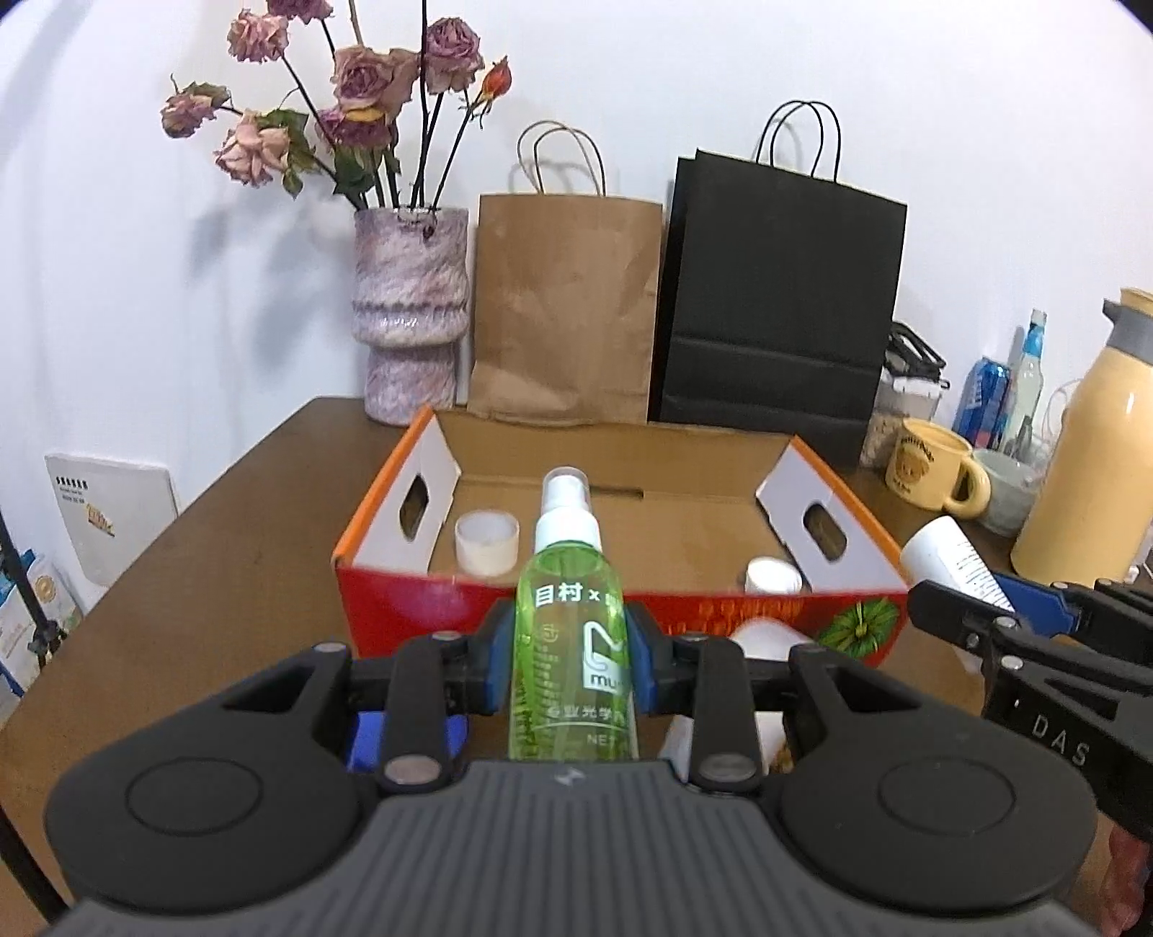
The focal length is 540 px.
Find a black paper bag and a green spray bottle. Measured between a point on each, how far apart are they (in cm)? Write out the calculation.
Black paper bag: pixel (782, 268), depth ≈ 49.6 cm
Green spray bottle: pixel (570, 646), depth ≈ 12.5 cm
Gap in the image plane ≈ 33.9 cm
Depth gap = 49.6 - 12.5 = 37.1 cm
Total distance = √(gap in the image plane² + depth gap²) = √(33.9² + 37.1²) = 50.3 cm
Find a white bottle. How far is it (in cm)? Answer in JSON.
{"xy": [1027, 382], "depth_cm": 59.5}
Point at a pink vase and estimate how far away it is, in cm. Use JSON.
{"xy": [410, 294], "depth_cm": 49.9}
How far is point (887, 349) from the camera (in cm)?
54.2
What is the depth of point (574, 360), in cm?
57.8
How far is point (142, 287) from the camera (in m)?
0.595
